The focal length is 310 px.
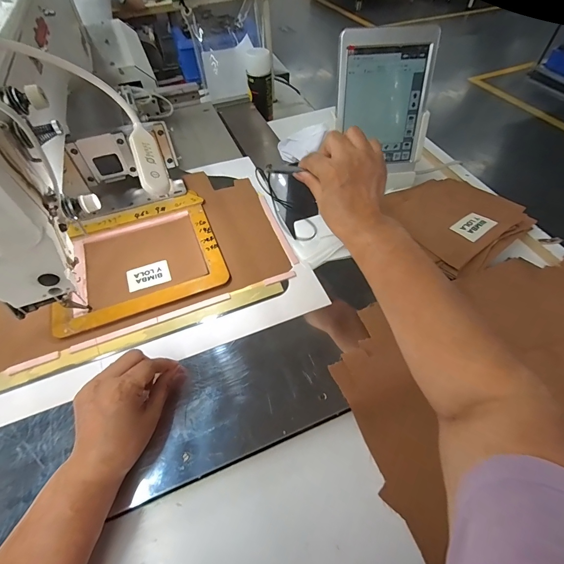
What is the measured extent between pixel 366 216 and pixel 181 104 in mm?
574

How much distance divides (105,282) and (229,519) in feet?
1.117

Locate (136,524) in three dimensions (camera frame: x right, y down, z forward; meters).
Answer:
(-0.144, 0.241, 0.312)

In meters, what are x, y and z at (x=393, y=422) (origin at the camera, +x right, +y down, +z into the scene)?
(0.123, 0.155, 0.348)

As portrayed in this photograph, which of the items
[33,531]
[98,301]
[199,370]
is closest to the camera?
[33,531]

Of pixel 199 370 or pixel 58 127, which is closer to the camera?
pixel 58 127

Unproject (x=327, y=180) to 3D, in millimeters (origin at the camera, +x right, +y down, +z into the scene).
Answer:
(49, -109, 338)

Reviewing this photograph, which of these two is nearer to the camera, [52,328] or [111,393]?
[111,393]

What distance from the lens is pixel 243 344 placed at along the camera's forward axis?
1.333 ft

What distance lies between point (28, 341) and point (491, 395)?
510 mm

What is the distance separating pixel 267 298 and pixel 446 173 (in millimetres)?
432

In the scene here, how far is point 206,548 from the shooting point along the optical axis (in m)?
0.302

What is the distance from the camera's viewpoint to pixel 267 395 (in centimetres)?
36.6

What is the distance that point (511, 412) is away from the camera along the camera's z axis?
0.780 ft

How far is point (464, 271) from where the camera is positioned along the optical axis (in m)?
0.459

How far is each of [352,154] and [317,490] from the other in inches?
13.86

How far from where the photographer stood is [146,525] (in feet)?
1.019

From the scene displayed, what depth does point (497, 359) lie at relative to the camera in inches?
10.13

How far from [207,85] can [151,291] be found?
2.461 feet

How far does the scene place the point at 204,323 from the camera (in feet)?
1.387

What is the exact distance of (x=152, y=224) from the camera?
1.710ft

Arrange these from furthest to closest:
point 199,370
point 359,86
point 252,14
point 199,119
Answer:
point 252,14 → point 199,119 → point 359,86 → point 199,370

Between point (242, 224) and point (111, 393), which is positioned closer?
point (111, 393)
